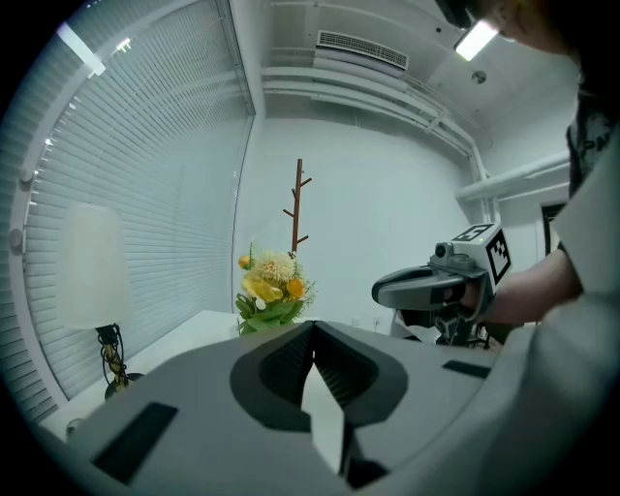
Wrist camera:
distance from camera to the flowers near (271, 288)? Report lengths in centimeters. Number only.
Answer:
17.8
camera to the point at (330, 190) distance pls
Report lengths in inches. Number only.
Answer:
50.8
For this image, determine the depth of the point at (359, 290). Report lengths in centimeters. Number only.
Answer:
128.3
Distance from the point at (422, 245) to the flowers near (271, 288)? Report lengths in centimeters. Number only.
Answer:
172.0
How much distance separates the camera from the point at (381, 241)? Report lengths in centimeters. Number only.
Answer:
131.4
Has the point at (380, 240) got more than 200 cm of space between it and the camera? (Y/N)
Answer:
N
